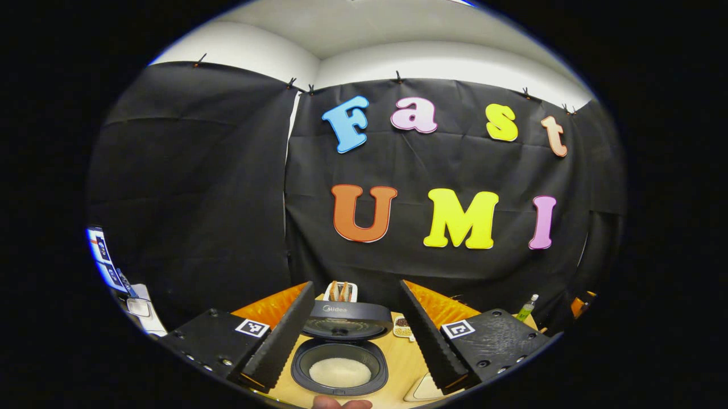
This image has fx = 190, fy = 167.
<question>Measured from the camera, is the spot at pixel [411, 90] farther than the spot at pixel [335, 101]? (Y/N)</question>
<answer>N</answer>
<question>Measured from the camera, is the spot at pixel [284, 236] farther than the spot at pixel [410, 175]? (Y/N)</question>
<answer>Y</answer>
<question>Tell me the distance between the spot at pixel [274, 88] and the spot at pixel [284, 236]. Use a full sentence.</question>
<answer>In the real scene, the spot at pixel [274, 88] and the spot at pixel [284, 236] are separated by 99 cm, point to point.</answer>
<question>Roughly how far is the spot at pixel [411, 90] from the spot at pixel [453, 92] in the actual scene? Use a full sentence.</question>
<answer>The spot at pixel [411, 90] and the spot at pixel [453, 92] sit about 22 cm from each other.</answer>
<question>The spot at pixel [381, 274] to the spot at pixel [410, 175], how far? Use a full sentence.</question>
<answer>Measured in 3D, the distance from the spot at pixel [381, 274] to the spot at pixel [410, 175] is 54 cm.</answer>
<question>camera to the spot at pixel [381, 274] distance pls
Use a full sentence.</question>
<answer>The spot at pixel [381, 274] appears at a camera distance of 81 cm.</answer>
